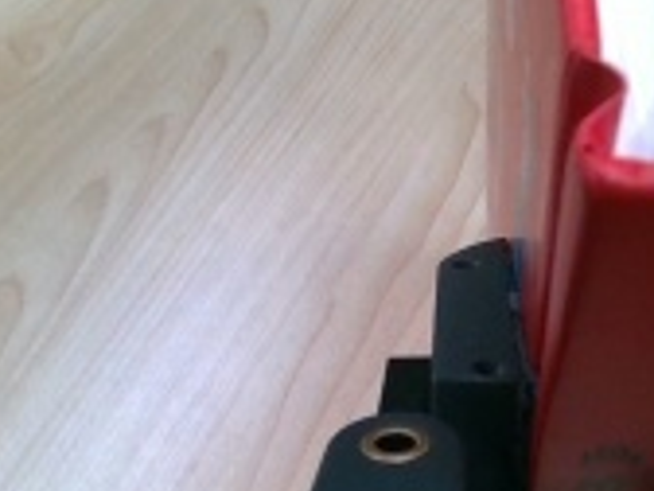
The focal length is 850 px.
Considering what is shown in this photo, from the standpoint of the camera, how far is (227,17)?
1.276ft

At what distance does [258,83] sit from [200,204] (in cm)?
6.9

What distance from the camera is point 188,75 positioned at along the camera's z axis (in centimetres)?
36.5

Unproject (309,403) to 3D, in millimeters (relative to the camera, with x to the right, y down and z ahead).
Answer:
(-5, 53, 288)

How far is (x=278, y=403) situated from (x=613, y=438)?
223 mm

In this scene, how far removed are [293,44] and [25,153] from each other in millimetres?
123

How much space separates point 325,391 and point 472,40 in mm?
203

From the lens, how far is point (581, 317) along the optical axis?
59mm

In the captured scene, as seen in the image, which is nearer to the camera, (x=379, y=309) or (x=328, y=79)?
(x=379, y=309)

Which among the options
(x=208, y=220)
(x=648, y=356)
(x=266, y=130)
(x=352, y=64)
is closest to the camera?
(x=648, y=356)

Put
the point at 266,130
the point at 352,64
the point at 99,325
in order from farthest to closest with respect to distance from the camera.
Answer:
the point at 352,64 > the point at 266,130 > the point at 99,325

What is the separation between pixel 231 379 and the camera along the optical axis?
0.949 ft

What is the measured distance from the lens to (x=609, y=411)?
0.067 m

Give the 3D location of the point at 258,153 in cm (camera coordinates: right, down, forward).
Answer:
(-2.5, -3.6, 34.8)

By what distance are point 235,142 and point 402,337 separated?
10.5cm

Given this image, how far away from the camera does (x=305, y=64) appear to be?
380mm

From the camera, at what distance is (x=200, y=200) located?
12.98 inches

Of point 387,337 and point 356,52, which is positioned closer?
point 387,337

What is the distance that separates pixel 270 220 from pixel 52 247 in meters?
0.075

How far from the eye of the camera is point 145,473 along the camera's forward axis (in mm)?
267

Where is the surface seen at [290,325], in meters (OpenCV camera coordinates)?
(-0.012, 0.028, 0.304)

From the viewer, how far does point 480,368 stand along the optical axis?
0.084 m

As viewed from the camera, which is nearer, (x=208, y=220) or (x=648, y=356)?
(x=648, y=356)
